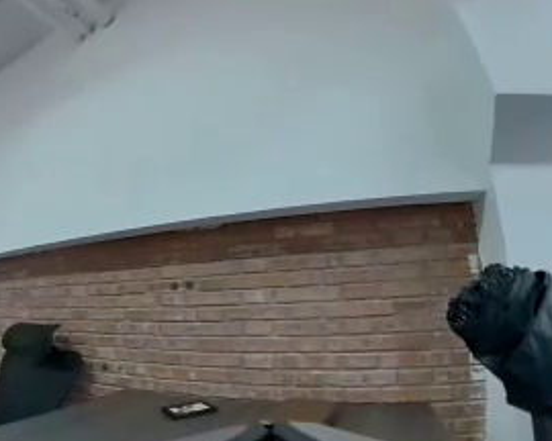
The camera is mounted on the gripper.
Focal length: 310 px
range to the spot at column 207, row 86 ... 121.2 centimeters
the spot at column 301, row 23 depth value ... 119.2 centimeters
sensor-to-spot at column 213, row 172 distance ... 109.4 centimeters
